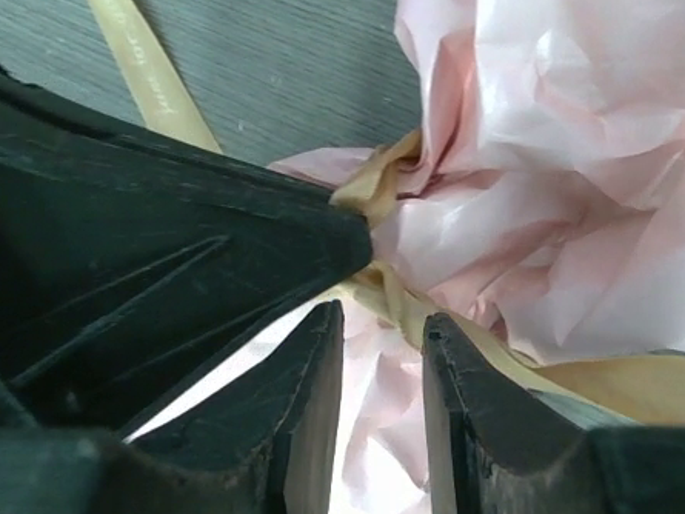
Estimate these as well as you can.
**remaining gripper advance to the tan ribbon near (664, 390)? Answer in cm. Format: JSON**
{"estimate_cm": 0.7}

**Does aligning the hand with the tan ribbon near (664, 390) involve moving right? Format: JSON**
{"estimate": true}

